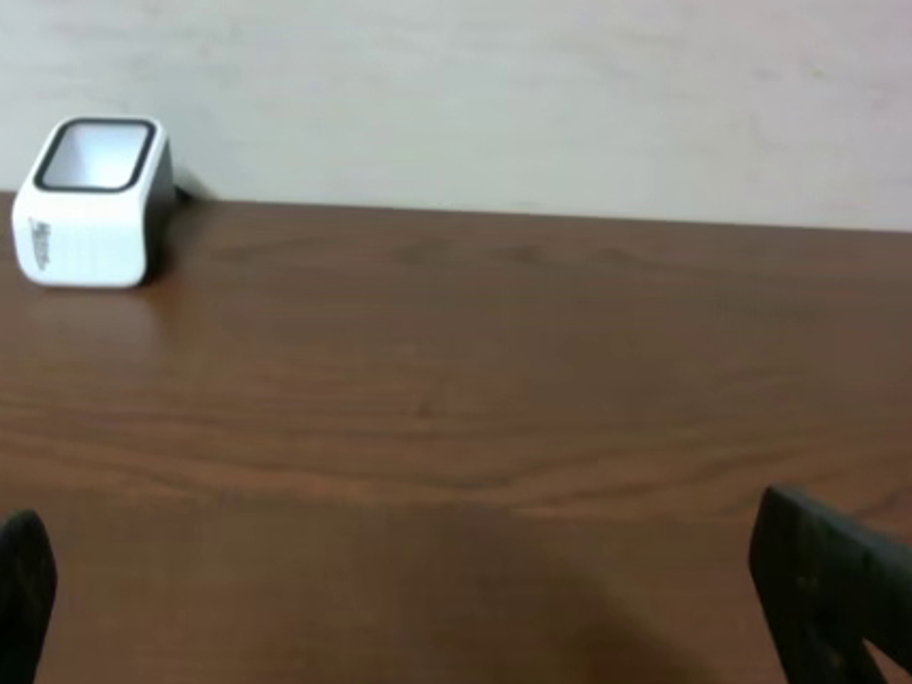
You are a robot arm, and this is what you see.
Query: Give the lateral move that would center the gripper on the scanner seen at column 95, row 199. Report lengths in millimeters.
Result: 192mm left
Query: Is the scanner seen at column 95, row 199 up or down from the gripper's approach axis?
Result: down
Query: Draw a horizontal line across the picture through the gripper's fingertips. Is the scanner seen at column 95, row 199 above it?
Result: yes
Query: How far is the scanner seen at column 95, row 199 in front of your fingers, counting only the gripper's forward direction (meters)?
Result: 0.366m
